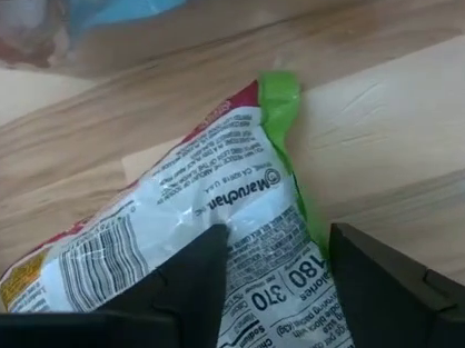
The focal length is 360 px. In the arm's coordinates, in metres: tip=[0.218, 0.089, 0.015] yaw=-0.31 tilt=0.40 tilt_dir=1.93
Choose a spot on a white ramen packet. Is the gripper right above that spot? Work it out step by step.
White ramen packet: pixel (193, 197)
Where the gripper would land: (283, 240)
Gap right in the picture ≈ -0.024 m
Gap up in the picture ≈ 0.013 m
Picture right, in the arm's axes = (cos(yaw), sin(yaw)) = (cos(-0.31), sin(-0.31)) = (0.952, -0.305)
Picture up, in the arm's axes = (-sin(yaw), cos(yaw)) = (0.305, 0.952)
Move = gap right × picture right + gap up × picture up = -0.024 × (0.952, -0.305) + 0.013 × (0.305, 0.952) = (-0.019, 0.020) m
Target = tip + move = (0.218, 0.089) + (-0.019, 0.020) = (0.199, 0.109) m
Distance to move = √((-0.019)² + 0.020²) = 0.028 m
Lined up (within 0.02 m)? 0.028 ≥ 0.02, so no
